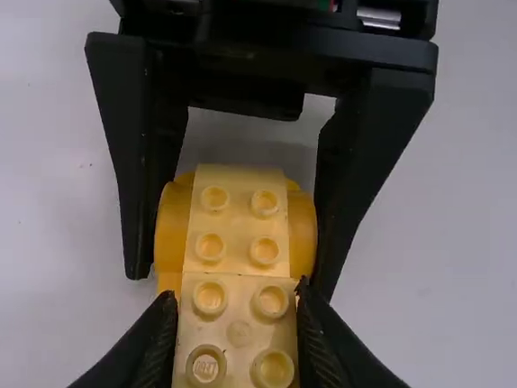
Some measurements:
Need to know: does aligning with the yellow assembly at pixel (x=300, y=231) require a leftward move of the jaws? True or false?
false

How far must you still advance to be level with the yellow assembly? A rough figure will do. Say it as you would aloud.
twenty-two millimetres

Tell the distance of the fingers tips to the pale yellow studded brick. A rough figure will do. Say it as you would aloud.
five millimetres

